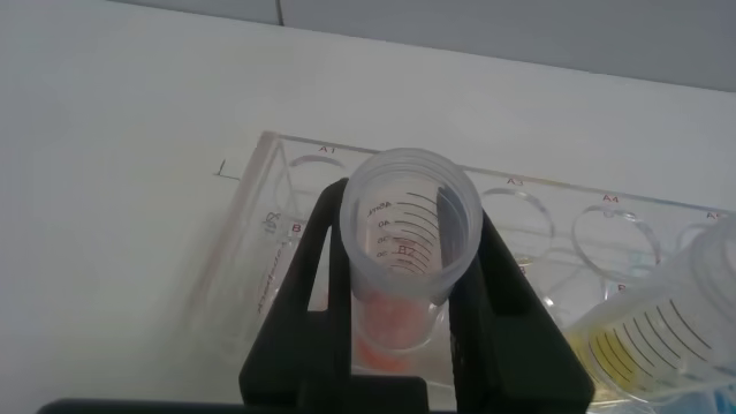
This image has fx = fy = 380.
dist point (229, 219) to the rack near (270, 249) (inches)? Close to 1.2 in.
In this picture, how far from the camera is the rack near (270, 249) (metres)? 0.199 m, roughly.
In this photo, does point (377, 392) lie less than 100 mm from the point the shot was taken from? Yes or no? yes
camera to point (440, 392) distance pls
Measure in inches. Somewhere near 6.6 in.
